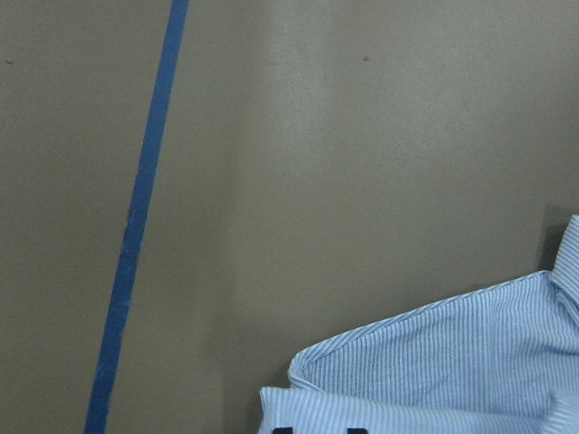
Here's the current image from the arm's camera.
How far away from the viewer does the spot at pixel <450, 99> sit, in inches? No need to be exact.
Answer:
11
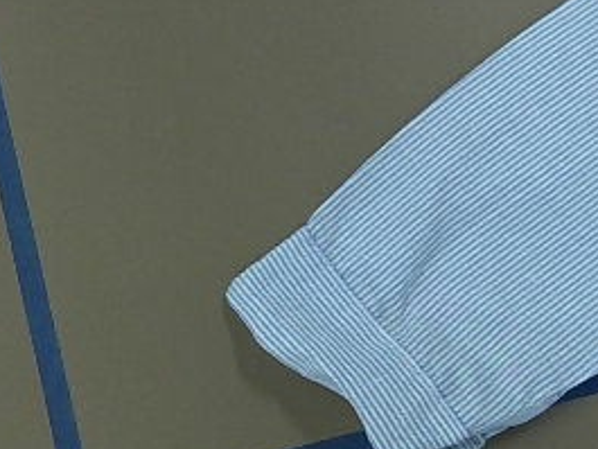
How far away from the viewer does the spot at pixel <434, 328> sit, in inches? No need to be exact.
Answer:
17
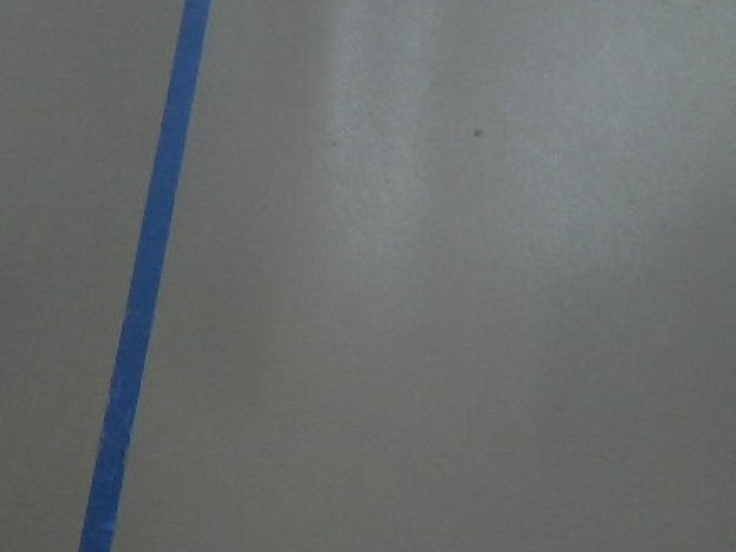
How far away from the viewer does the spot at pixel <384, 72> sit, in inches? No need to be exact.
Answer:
13
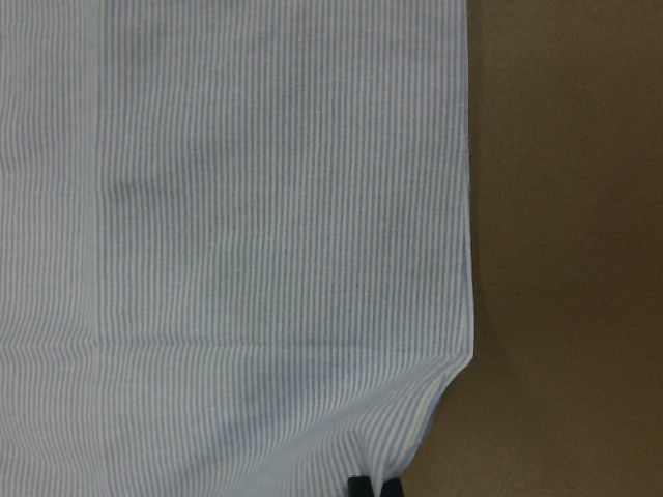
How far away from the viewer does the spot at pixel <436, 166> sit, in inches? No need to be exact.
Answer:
8
